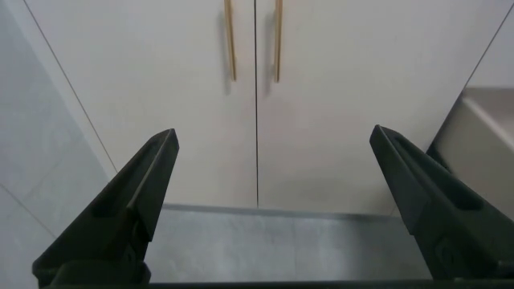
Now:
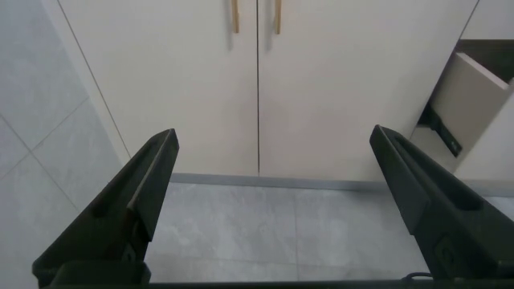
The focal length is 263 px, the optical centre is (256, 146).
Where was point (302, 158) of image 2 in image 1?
[302, 192]
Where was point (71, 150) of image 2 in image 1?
[65, 193]
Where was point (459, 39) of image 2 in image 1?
[465, 86]
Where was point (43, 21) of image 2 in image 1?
[33, 67]
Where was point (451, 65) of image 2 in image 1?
[456, 111]
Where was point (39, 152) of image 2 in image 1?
[30, 203]
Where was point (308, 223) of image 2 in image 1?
[308, 255]
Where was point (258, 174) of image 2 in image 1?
[256, 207]
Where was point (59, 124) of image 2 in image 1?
[52, 169]
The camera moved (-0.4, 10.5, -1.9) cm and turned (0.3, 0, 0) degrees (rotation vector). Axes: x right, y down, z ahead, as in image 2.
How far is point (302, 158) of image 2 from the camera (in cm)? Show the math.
Match in image 1: (302, 192)
Lens distortion: small
Without the rotation = (302, 192) rotated by (-0.3, 0, 0) degrees = (302, 193)
Shift in y = 193 - 158 = 35 px
Pixels from centre = 193 - 146 = 47 px
Depth = (focal length × move down - pixels from centre × move ahead) / shift = (263 × 10.5 - 47 × (-1.9)) / 35 = (2761.5 - (-89.3)) / 35 = 2850.8 / 35 = 81.5 cm
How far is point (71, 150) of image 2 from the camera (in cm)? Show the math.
Match in image 1: (65, 193)
Lens distortion: small
Without the rotation = (65, 193) rotated by (-0.3, 0, 0) degrees = (65, 194)
Shift in y = 194 - 150 = 44 px
Pixels from centre = 194 - 146 = 48 px
Depth = (focal length × move down - pixels from centre × move ahead) / shift = (263 × 10.5 - 48 × (-1.9)) / 44 = (2761.5 - (-91.2)) / 44 = 2852.7 / 44 = 64.8 cm
